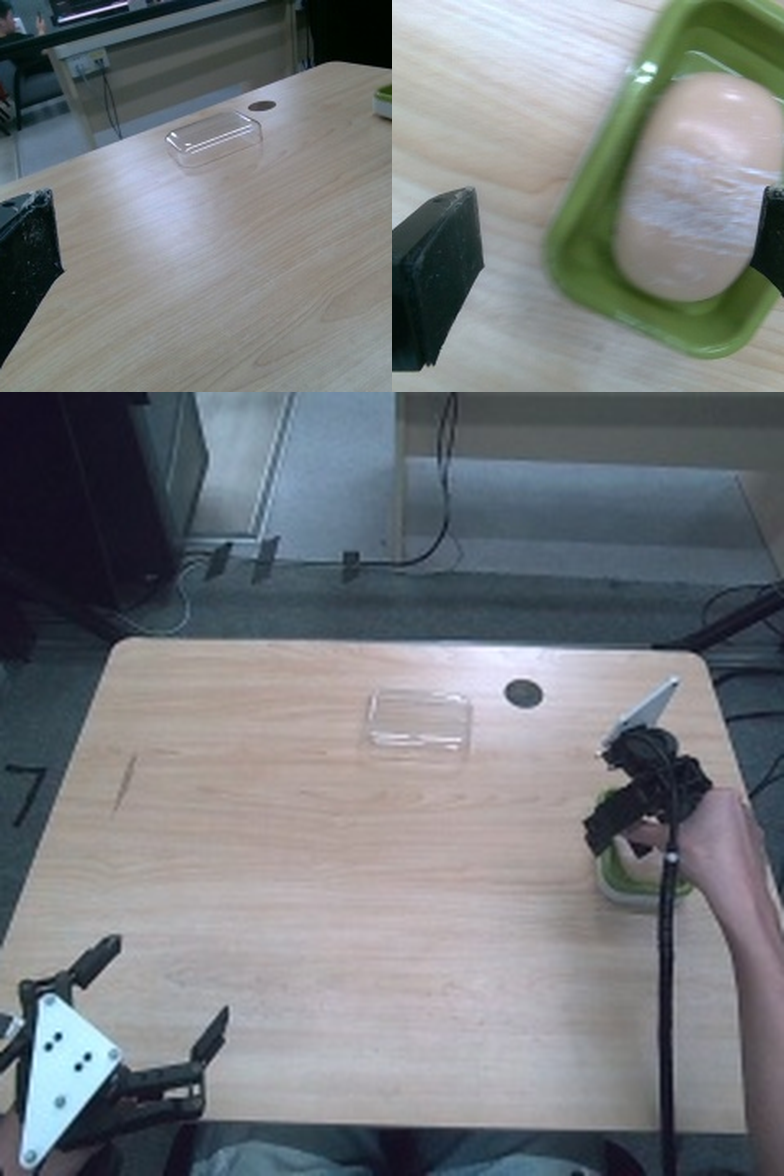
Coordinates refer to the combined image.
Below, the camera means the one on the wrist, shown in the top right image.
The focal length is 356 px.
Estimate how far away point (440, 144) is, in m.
0.160
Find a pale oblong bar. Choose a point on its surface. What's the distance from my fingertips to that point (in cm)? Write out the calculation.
Where the fingertips would meet: at (627, 216), depth: about 11.2 cm
Pale oblong bar: at (703, 178), depth: about 11.9 cm
Forward = object depth - fingertip depth = 11.9 - 11.2 = 0.7 cm
Right of the fingertips: about 2.6 cm
Down from the fingertips: about -1.2 cm
Straight-line distance = sqrt(forward^2 + right^2 + down^2) = sqrt(0.7^2 + 2.6^2 + (-1.2)^2) = 2.9 cm
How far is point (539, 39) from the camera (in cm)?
15.2
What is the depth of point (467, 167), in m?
0.162
